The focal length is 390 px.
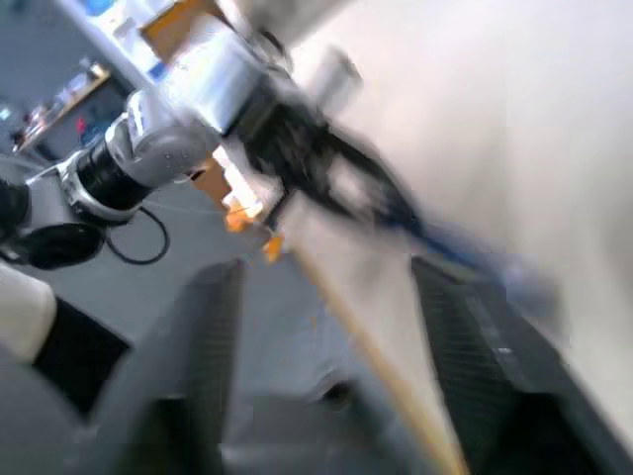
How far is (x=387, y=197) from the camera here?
7.90 inches

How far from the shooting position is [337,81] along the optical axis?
0.743ft

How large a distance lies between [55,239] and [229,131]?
0.210 meters

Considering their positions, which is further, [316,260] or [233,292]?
[316,260]

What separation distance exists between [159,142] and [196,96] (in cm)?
8.3

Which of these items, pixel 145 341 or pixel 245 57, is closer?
pixel 145 341

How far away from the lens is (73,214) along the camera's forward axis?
0.326m

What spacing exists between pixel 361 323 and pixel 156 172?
19.7 centimetres

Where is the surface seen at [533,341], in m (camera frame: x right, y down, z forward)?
(0.037, 0.017, 0.063)

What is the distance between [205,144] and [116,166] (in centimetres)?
7.9

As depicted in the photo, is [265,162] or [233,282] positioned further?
[265,162]

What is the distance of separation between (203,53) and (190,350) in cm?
19.5

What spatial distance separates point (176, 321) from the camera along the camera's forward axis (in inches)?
2.69

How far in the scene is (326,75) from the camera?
0.742 ft

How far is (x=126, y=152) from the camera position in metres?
0.295

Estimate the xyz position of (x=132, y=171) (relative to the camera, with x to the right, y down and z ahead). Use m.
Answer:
(-0.138, -0.051, 0.304)

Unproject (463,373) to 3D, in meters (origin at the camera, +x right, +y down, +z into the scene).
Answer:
(0.028, 0.024, 0.069)

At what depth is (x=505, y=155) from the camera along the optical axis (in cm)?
24.3

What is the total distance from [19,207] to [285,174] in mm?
238

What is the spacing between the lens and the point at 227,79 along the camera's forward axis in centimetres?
21.0

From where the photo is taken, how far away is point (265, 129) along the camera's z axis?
0.205 metres
